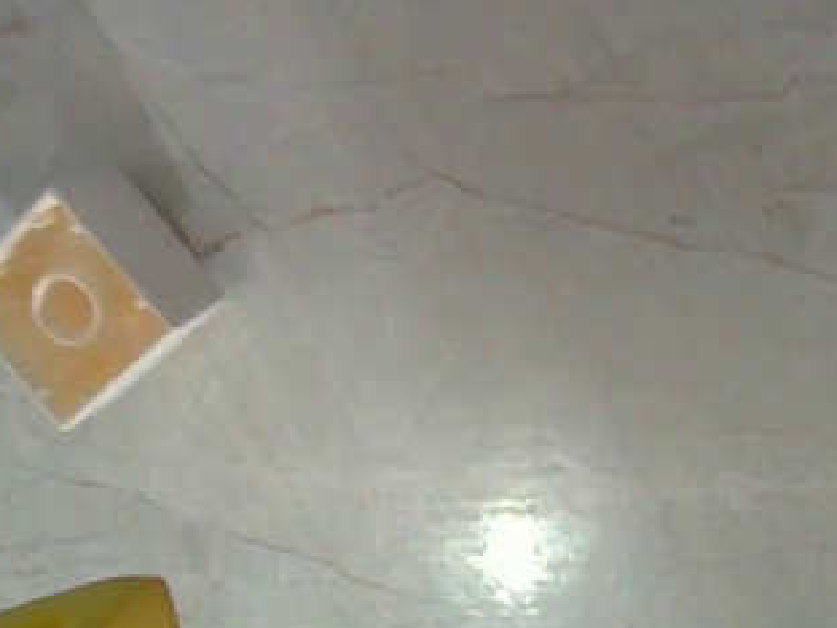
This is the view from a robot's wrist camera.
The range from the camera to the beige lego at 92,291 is 177 millimeters.
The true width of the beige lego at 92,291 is 36 millimeters.
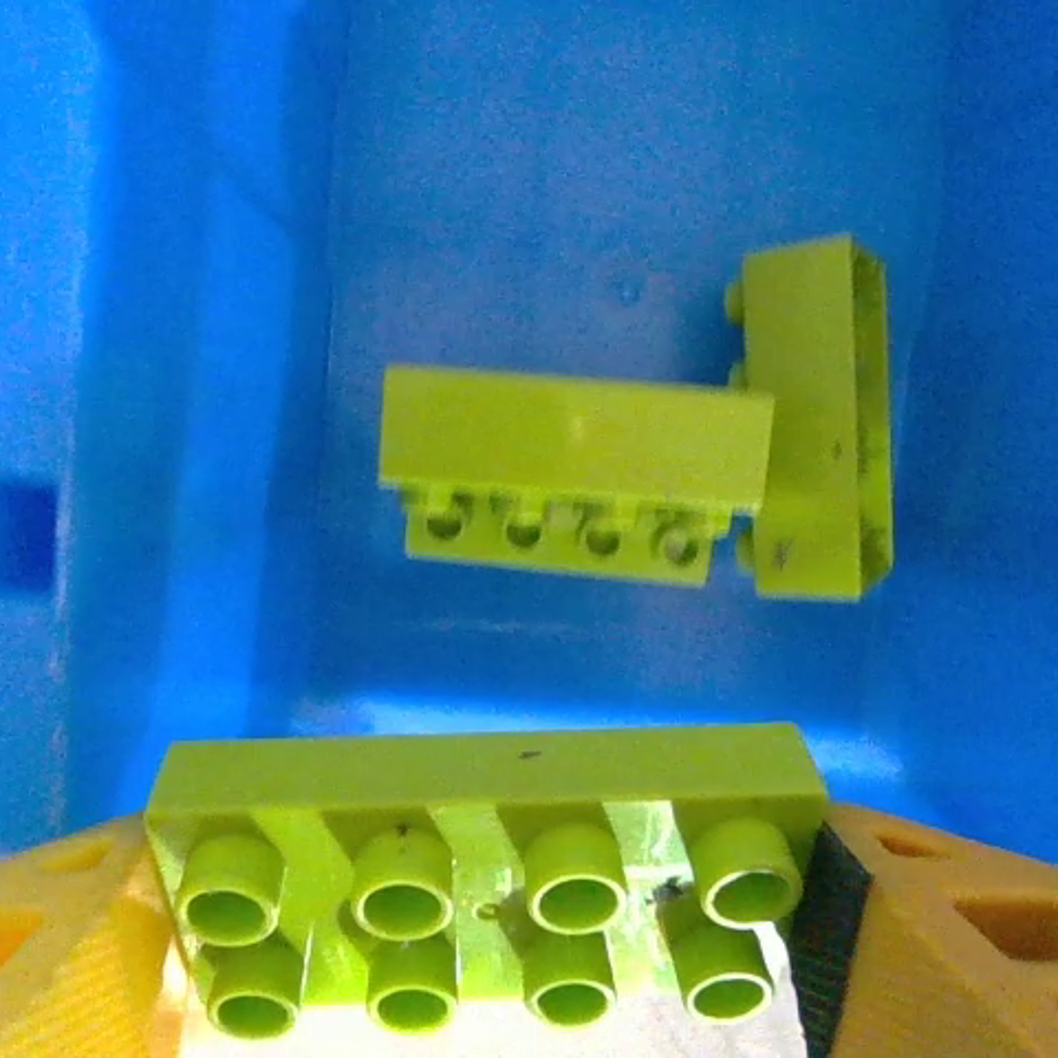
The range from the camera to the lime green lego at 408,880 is 77 millimeters.
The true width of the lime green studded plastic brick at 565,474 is 64 millimeters.
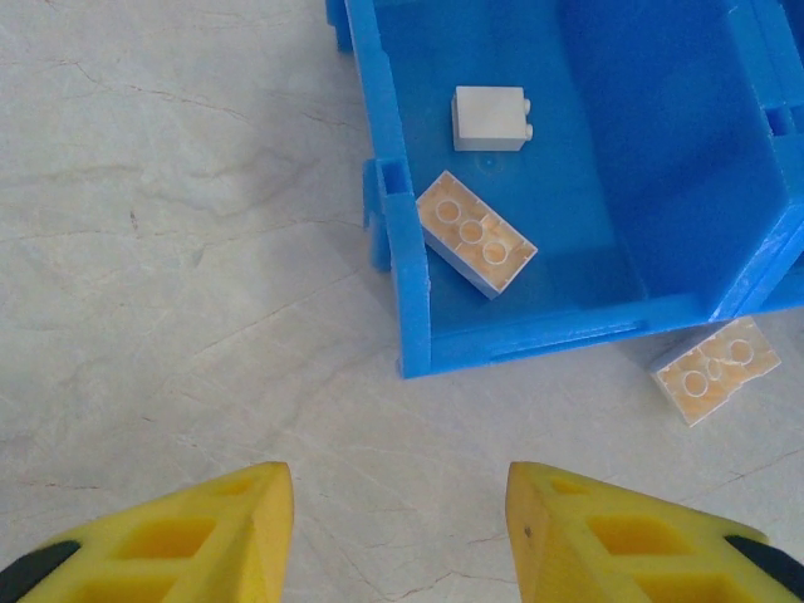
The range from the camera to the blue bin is 243 millimeters.
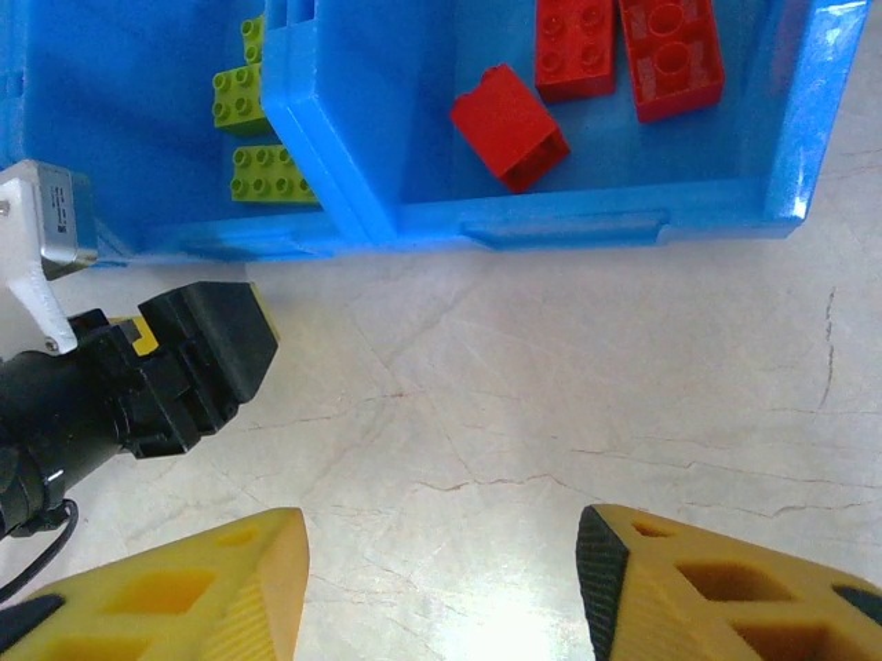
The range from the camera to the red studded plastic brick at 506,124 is 224 millimeters.
